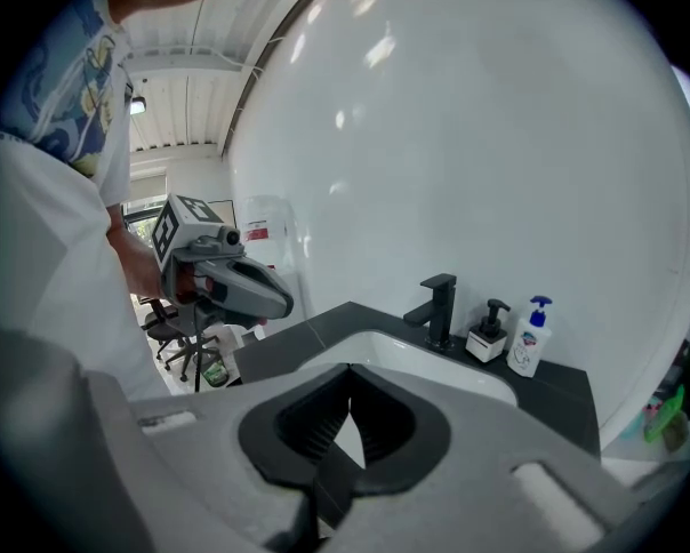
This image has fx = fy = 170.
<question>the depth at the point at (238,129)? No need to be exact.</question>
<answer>About 62 inches</answer>
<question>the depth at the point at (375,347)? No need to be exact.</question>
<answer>About 19 inches</answer>
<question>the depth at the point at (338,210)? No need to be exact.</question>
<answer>About 25 inches</answer>
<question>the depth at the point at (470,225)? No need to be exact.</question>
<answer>About 13 inches</answer>
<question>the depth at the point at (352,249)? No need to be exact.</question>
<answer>About 25 inches</answer>
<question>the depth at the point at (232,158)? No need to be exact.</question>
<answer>About 76 inches</answer>
